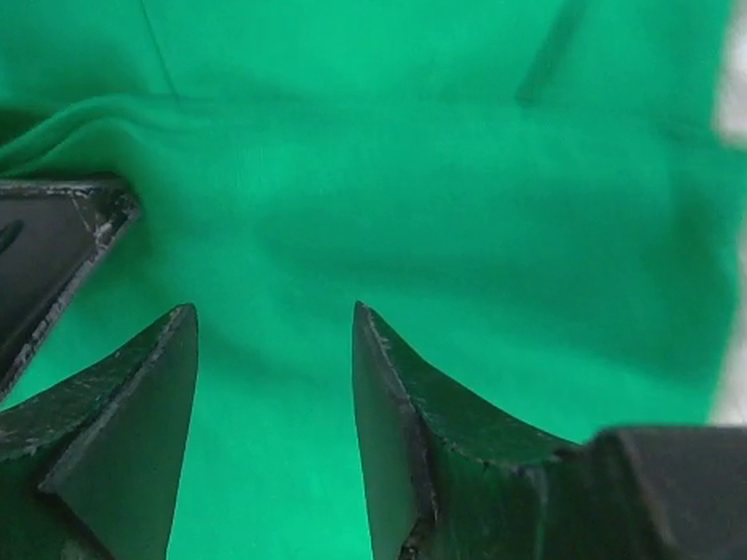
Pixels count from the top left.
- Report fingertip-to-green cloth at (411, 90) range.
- approx. 7.1 centimeters
